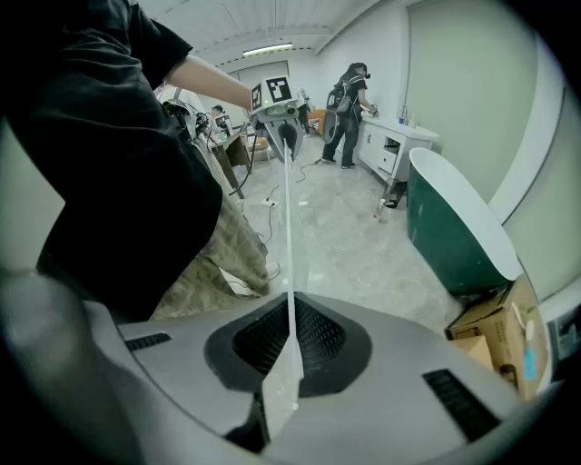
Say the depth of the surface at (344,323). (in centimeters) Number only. 6.1
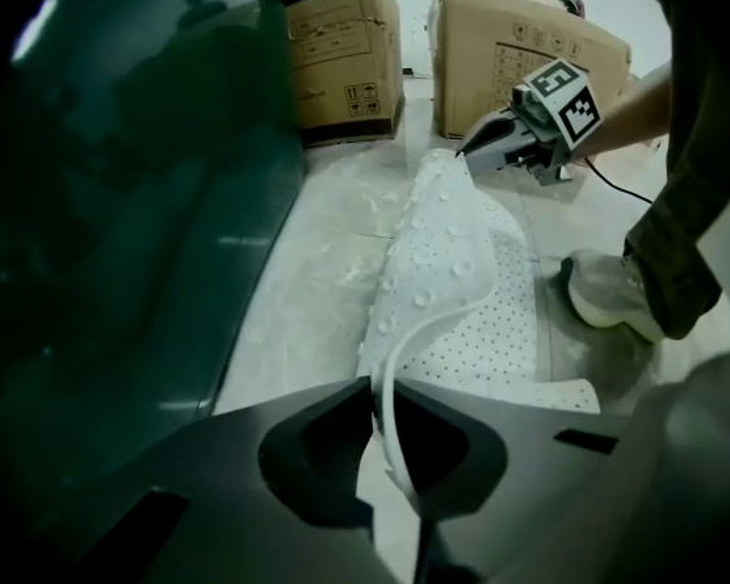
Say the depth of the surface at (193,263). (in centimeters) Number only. 19.2
